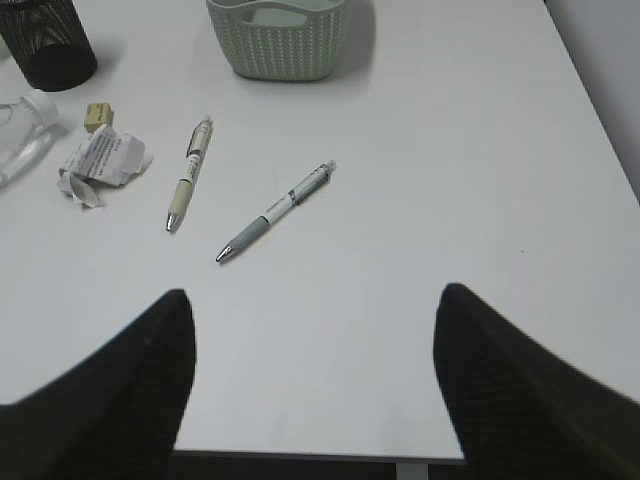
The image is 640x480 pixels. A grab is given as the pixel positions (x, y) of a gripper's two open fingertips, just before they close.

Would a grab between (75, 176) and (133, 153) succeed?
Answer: No

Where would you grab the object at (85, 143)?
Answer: [[52, 184], [153, 146]]

